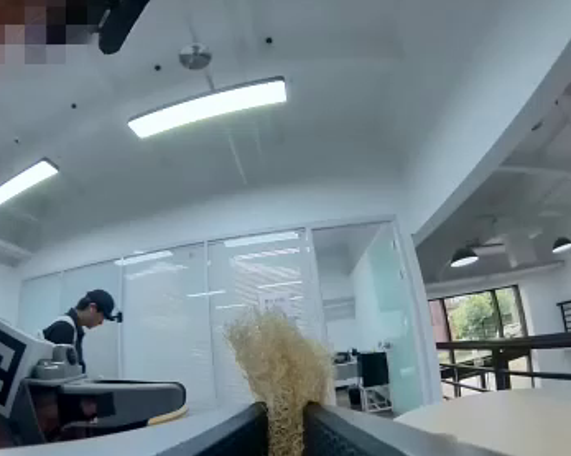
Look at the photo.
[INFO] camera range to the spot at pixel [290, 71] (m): 2.3
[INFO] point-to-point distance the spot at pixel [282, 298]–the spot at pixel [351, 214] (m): 1.1
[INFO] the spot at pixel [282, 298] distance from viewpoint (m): 2.3
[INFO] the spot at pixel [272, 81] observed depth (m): 1.6
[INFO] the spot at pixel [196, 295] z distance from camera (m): 2.3
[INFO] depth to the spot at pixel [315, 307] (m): 2.2
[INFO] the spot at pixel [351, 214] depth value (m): 2.6
